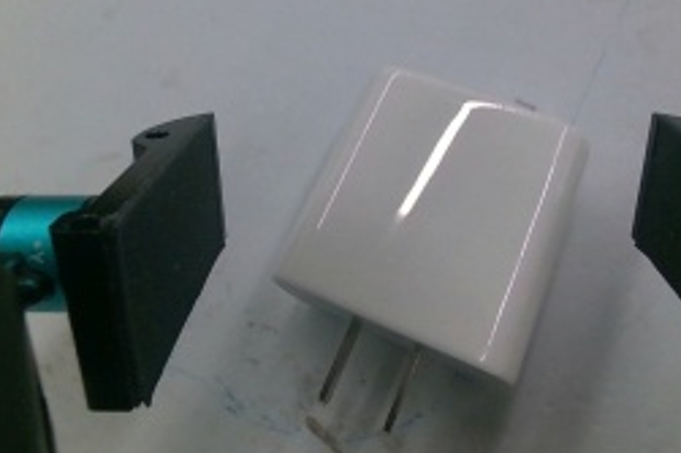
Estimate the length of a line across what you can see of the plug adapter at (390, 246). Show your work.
Actual size ≈ 4.6 cm
Edges: (300, 215), (540, 299)
Size in the image = √((540 - 300)² + (299 - 215)²) = 254 px
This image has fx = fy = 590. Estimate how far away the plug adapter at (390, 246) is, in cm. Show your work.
Depth = focal length · actual size / size in the image = 590 · 4.6 / 254 = 10.7 cm
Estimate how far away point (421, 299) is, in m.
0.103
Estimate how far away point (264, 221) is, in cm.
14.0
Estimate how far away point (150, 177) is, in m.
0.078
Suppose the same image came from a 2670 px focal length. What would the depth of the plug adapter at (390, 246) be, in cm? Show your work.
Depth = focal length · actual size / size in the image = 2670 · 4.6 / 254 = 48.4 cm
